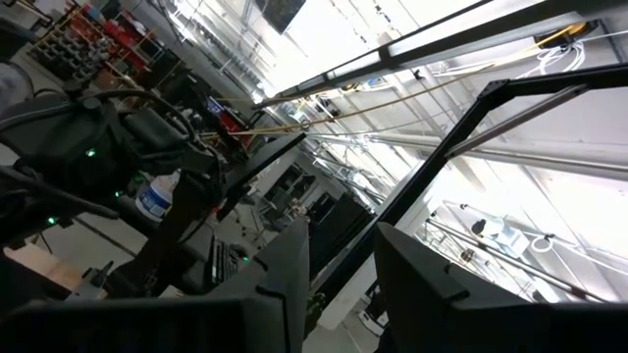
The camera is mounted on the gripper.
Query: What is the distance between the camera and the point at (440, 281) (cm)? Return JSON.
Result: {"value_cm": 6.6}
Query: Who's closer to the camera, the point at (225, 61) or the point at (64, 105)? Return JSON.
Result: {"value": "point at (64, 105)"}
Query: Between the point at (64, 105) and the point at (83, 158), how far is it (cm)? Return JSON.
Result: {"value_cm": 5.0}
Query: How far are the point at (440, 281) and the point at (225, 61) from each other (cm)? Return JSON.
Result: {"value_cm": 567.3}
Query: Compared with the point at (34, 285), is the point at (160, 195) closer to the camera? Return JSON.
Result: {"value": false}
